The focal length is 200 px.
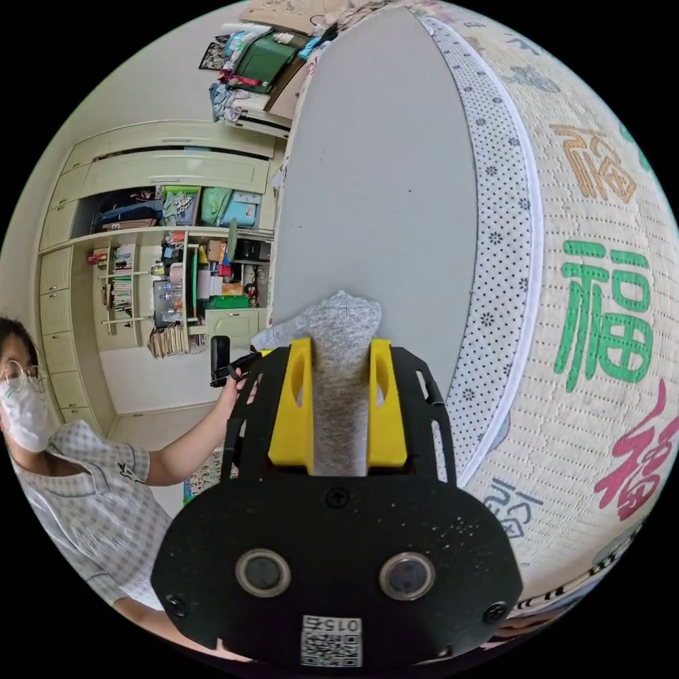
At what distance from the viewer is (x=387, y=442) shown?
0.218 feet

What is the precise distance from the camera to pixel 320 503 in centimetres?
4.5

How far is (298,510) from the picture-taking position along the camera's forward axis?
0.042 metres

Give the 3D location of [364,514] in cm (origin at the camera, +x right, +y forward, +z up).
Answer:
(0.6, 4.2, -4.4)

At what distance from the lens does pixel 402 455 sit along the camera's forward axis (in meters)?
0.062

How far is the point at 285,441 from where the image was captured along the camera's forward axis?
0.066 meters

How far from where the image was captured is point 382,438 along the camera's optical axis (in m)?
0.068

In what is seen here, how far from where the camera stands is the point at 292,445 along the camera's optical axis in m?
0.065

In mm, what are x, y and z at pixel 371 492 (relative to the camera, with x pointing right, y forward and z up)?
(8, 47, -40)

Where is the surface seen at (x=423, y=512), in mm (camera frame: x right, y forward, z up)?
(22, 41, -45)

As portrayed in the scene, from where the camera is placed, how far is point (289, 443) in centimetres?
6.5

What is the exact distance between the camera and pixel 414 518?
40 millimetres
